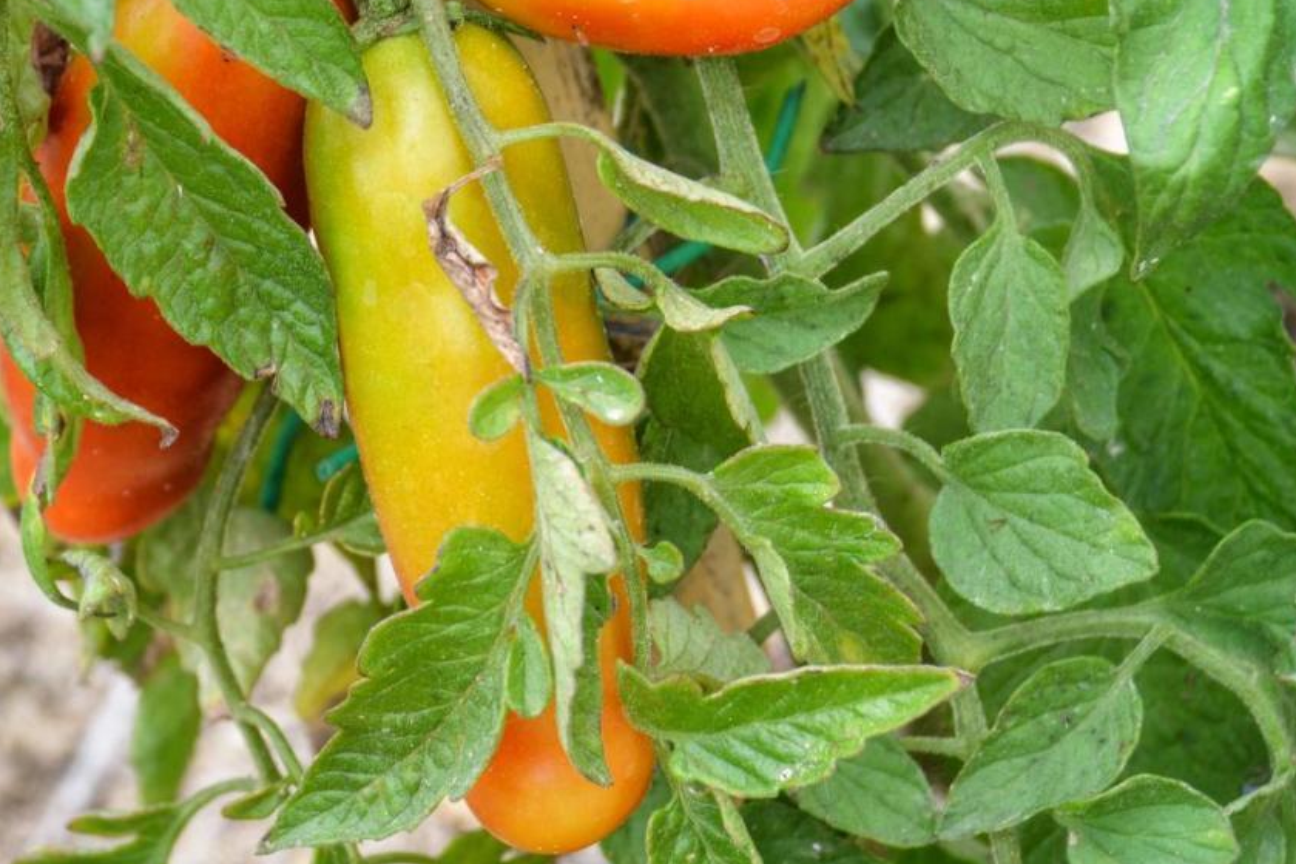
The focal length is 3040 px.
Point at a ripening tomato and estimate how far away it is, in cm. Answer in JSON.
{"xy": [448, 374], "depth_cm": 45.9}
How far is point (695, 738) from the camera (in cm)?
44.4
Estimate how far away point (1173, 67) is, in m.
0.425
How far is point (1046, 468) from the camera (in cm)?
46.3
